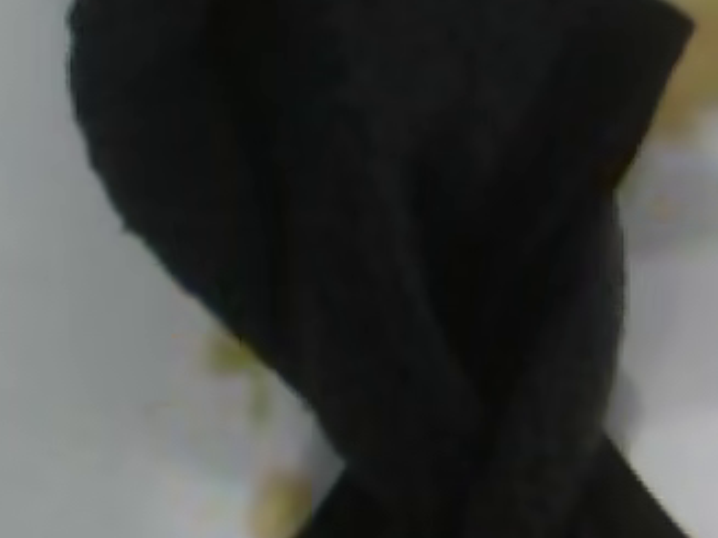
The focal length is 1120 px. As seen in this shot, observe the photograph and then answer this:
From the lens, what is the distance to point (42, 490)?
0.177 meters

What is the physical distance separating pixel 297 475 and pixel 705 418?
0.192 feet

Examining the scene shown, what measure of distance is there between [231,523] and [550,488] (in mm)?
87

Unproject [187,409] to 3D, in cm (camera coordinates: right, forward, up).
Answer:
(-2.5, 16.9, -2.0)

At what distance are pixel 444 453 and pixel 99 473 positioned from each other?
0.092 m

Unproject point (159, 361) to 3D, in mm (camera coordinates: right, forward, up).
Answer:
(-29, 169, -13)

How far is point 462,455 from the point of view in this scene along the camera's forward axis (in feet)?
0.313

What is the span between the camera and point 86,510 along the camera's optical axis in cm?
17.6

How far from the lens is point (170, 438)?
6.72 inches

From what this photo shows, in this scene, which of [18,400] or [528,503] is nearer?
[528,503]

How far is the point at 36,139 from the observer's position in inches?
6.60

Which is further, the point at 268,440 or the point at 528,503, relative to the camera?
the point at 268,440

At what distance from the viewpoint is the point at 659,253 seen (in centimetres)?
14.8

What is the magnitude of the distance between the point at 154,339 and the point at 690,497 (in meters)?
0.079

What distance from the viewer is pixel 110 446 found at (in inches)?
6.82

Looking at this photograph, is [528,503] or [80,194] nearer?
[528,503]

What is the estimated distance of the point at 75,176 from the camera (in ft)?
0.549

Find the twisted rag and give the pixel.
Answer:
[345, 141]
